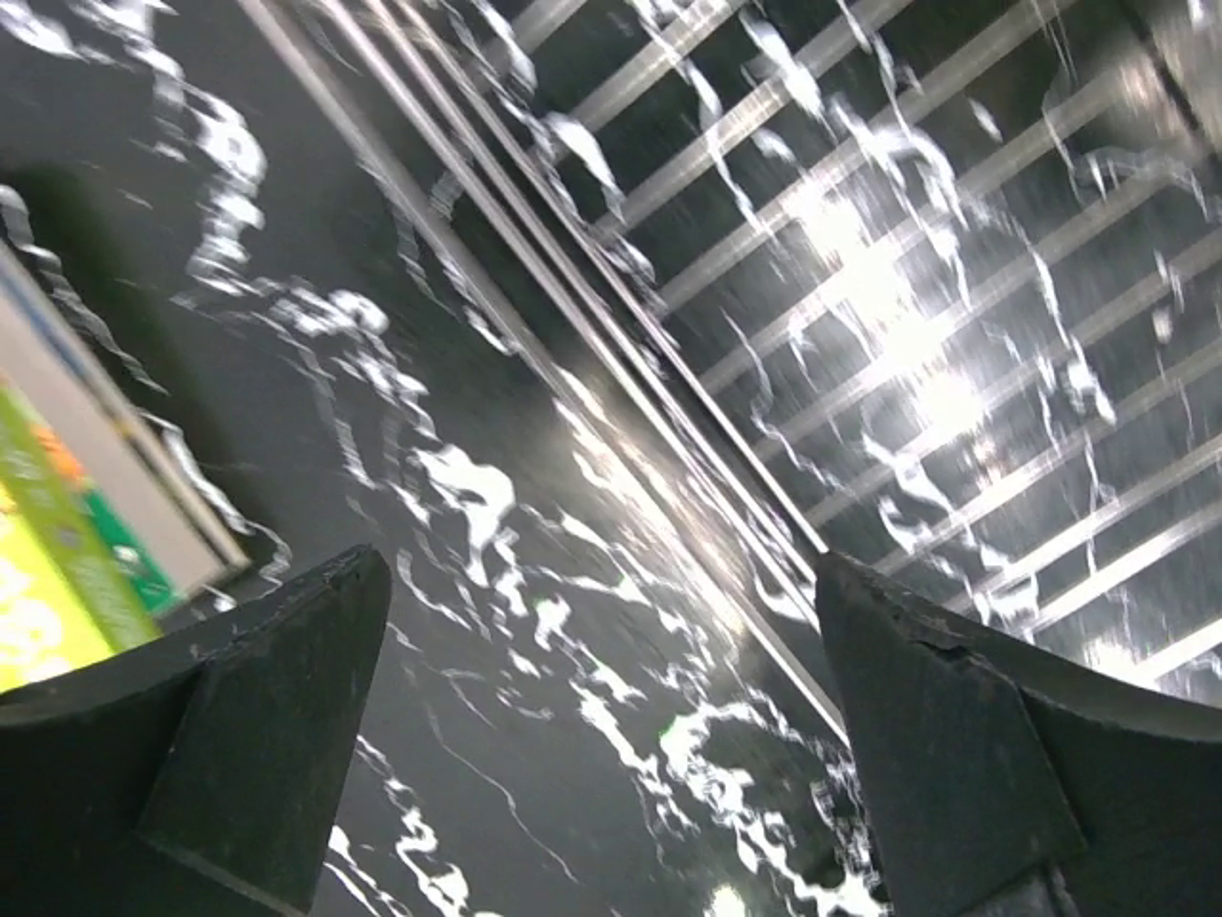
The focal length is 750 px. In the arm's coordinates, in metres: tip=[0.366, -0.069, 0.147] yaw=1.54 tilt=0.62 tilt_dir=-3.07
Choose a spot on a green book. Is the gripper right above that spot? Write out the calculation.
Green book: pixel (65, 533)
Spot straight below the gripper: (632, 426)
Offset right in the image ≈ -0.193 m
Offset up in the image ≈ -0.034 m
Image right, in the arm's axes = (cos(yaw), sin(yaw)) = (cos(1.54), sin(1.54)) = (0.031, 1.000)
Image up, in the arm's axes = (-sin(yaw), cos(yaw)) = (-1.000, 0.031)
Move = offset right * image right + offset up * image up = -0.193 * (0.031, 1.000) + (-0.034) * (-1.000, 0.031) = (0.028, -0.194) m
New position = tip + move = (0.366, -0.069) + (0.028, -0.194) = (0.394, -0.263) m
Length of the move = sqrt(0.028^2 + (-0.194)^2) = 0.196 m
Lined up (within 0.02 m)? 0.196 >= 0.02, so no
